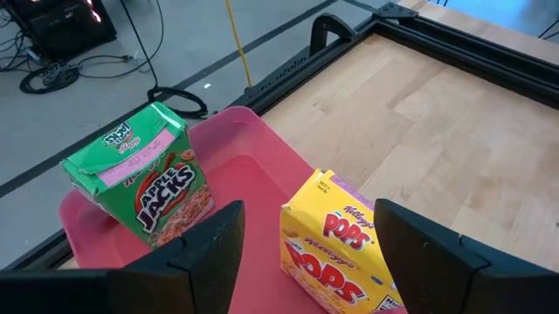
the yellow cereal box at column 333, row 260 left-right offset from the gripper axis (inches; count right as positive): +0.8
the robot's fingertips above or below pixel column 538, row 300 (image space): above
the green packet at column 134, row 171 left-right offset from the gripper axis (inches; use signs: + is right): -4.3
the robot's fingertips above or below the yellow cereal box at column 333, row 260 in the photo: above
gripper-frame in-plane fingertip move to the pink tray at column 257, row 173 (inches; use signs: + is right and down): [-1.5, +2.6]
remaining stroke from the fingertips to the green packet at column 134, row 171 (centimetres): 7.6
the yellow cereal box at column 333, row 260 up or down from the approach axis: down
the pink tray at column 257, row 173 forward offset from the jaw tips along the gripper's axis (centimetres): 19.8
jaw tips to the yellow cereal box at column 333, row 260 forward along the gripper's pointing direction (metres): 0.044
